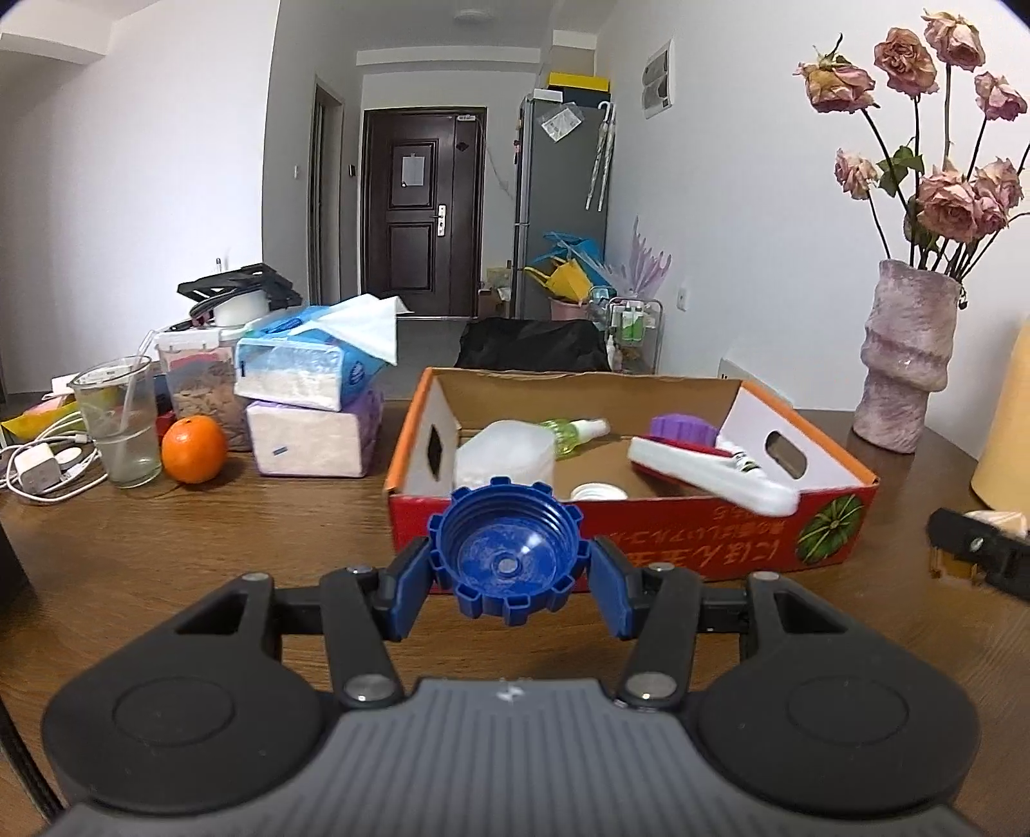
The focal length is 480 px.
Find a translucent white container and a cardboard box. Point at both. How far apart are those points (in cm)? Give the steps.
Translucent white container: at (516, 451), depth: about 27.4 cm
Cardboard box: at (684, 527), depth: about 26.1 cm
Offset across the image: about 10.6 cm
Depth offset = 27.4 - 26.1 = 1.3 cm
Distance = sqrt(offset across the image^2 + depth offset^2) = sqrt(10.6^2 + 1.3^2) = 10.7 cm
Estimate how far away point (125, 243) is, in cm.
203.8
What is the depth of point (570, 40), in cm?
275.5
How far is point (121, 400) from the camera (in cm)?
32.0
